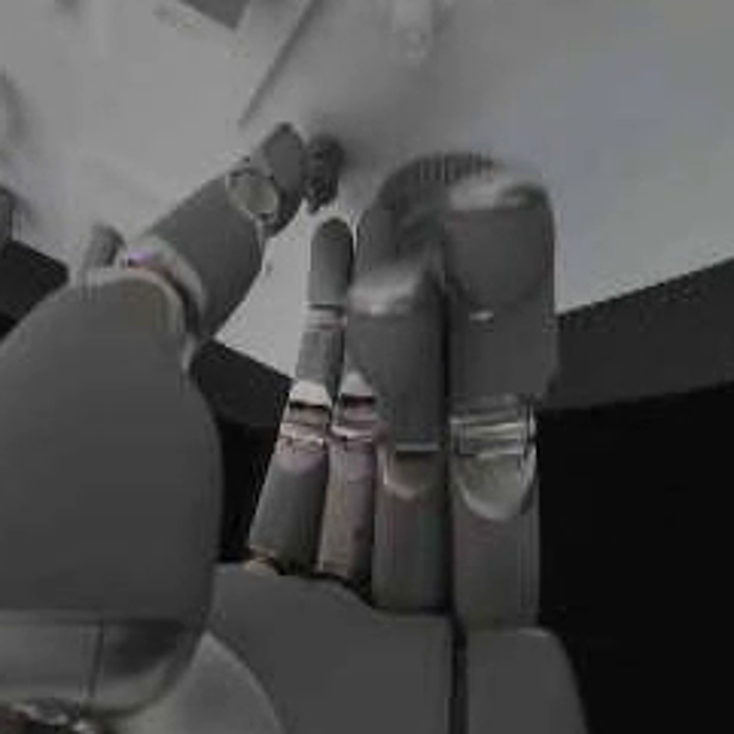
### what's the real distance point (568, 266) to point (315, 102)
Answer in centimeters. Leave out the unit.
11.9

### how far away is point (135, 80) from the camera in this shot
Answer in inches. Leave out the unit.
4.3

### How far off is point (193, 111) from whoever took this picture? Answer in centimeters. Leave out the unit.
11.9

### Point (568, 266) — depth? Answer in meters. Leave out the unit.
0.173

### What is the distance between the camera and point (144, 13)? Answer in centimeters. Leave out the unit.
8.4

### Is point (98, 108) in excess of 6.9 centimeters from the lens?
Yes

